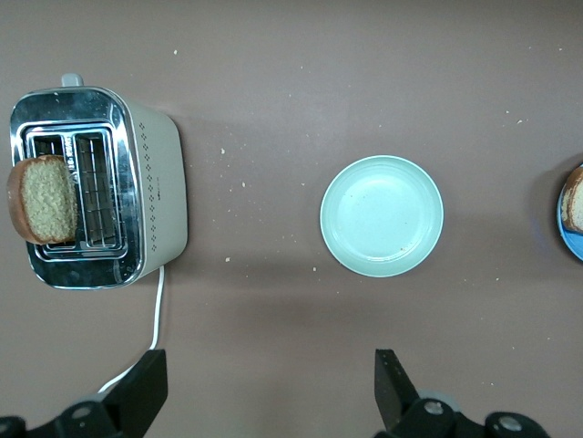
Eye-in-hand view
How should I move, left or right, to get my gripper in line with the bread slice at pixel (x=41, y=189)? left
My fingers need to get to the toaster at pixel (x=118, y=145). Left or right, up or down, forward or back, by how much each? In inches, please. left 7.8, up 5.2, forward 10.4
Please estimate how far the bread slice at pixel (x=41, y=189) lies ahead of the gripper tips along its pointing axis. In inches, please. 9.9
Vertical offset of the bread slice at pixel (x=41, y=189) w.r.t. gripper axis, tool frame. In inches, please. up 3.1
